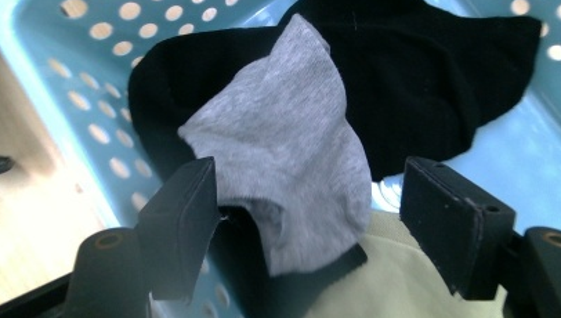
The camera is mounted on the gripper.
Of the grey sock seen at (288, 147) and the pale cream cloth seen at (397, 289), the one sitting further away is the pale cream cloth.
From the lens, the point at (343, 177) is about 0.140 m away.
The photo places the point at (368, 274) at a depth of 0.157 m.
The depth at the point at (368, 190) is 0.139 m.
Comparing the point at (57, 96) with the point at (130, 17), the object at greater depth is the point at (130, 17).
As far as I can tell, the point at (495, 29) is 0.152 m from the camera.
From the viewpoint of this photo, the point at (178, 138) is 0.134 m away.
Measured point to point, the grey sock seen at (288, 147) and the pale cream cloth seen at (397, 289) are 0.096 m apart.
